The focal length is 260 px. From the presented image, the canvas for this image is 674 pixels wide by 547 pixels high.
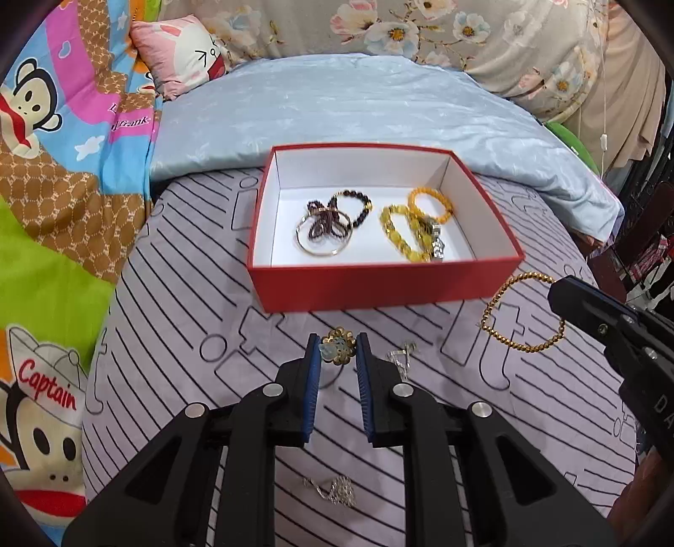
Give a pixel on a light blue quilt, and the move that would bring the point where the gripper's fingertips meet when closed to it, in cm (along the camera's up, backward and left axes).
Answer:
[358,105], offset (37.2, -31.2, -4.3)

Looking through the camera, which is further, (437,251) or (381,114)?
(381,114)

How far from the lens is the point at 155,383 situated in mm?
169

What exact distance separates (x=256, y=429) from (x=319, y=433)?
12.9cm

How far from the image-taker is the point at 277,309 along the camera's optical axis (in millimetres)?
215

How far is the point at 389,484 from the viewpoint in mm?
141

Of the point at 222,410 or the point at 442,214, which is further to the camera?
the point at 442,214

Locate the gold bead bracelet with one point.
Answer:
(497, 303)

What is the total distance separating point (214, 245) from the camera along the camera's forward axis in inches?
10.29

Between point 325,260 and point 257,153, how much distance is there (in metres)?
0.198

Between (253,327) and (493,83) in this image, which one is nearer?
(253,327)

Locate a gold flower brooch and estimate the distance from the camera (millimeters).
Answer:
(337,347), 125 millimeters

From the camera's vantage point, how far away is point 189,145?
13.11 inches

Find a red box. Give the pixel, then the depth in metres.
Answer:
(379, 286), 0.195 metres

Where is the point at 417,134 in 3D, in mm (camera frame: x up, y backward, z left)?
(229, -368, -132)

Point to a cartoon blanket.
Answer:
(54, 168)

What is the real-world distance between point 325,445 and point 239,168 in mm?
362

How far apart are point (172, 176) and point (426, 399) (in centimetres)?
43.5

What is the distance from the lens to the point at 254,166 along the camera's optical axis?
34.1cm

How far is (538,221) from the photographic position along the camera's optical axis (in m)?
0.312

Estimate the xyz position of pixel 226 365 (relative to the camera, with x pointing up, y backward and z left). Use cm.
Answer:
(-7.6, -18.9, 9.0)

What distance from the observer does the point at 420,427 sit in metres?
0.060
